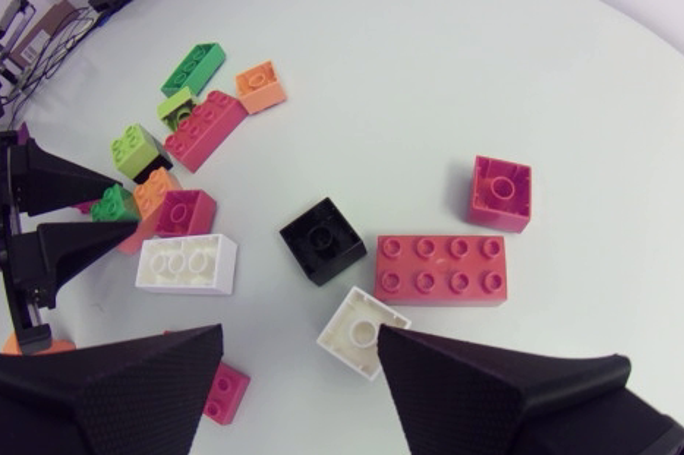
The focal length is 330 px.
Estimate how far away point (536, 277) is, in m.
0.142
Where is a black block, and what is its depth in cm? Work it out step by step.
Position in the image: (322, 240)
Edges: (297, 260), (349, 224)
Span in pixels = √((349 − 297)² + (260 − 224)²) = 63 px
Real span ≈ 3.2 cm
Depth = focal length × real span ÷ span in pixels = 330 × 3.2 ÷ 63 = 16.8 cm
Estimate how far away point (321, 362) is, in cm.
16.5
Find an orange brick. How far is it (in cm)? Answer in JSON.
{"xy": [261, 94], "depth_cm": 22.1}
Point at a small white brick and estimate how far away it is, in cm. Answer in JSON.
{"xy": [189, 262], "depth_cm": 18.5}
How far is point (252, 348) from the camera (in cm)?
17.9
